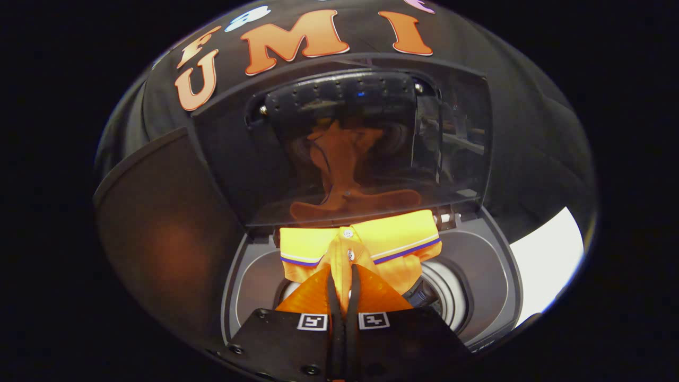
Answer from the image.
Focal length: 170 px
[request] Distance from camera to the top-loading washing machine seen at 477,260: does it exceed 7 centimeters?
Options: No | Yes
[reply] Yes
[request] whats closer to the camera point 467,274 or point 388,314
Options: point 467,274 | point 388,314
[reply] point 388,314
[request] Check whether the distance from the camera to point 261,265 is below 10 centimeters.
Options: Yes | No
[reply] No
